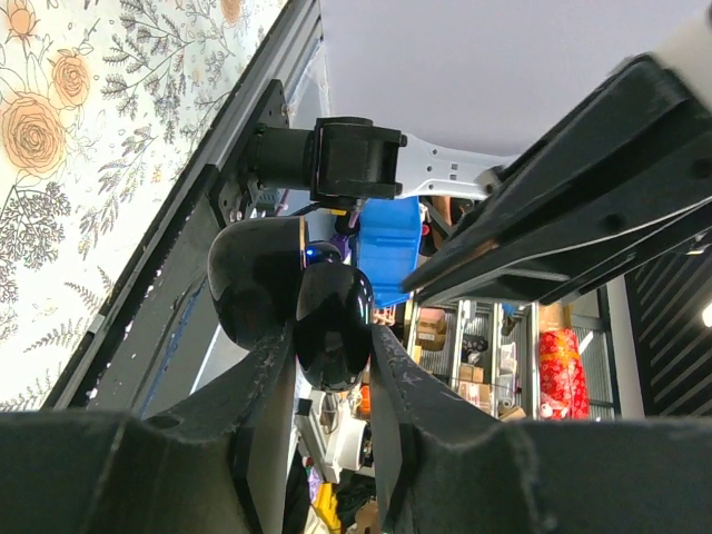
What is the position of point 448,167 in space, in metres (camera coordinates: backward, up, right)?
(-0.485, 0.100, 0.093)

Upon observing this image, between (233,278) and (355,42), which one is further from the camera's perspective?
(355,42)

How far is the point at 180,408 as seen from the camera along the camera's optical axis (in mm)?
80

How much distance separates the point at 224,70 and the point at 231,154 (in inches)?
2.92

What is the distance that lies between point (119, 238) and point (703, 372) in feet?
13.643

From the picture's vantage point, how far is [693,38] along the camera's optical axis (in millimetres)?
185

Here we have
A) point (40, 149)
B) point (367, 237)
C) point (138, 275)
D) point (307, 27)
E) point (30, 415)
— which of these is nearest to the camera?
point (30, 415)

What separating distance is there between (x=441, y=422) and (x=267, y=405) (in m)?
0.030

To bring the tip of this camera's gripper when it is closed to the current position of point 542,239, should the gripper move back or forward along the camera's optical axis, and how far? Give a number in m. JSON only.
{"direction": "forward", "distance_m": 0.043}

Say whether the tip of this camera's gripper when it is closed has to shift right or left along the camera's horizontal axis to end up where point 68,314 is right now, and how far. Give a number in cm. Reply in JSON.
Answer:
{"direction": "left", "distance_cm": 16.2}

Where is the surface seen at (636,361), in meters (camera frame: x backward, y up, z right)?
(-4.322, -0.838, 2.499)

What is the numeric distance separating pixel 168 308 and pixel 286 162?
0.189m

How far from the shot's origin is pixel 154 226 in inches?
13.82

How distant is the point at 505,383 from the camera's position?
4.000 meters

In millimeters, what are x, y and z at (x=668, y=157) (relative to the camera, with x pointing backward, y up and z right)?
(-181, 41, 116)

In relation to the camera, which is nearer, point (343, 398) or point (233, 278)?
point (233, 278)

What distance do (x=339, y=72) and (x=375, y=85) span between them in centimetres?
6.0

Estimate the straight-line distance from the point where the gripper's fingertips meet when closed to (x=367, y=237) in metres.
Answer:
0.806

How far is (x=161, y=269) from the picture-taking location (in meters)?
0.366

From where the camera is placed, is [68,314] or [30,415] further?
[68,314]

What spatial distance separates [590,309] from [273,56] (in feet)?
15.345

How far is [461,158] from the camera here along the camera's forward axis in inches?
19.26

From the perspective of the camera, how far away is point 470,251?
0.196 metres

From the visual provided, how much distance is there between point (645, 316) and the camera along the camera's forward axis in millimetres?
4338

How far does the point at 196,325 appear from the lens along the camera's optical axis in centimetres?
42.7

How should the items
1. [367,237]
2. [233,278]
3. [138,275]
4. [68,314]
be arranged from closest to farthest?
[233,278]
[68,314]
[138,275]
[367,237]

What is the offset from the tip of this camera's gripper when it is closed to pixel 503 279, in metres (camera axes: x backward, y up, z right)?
(-0.070, 0.014, 0.075)
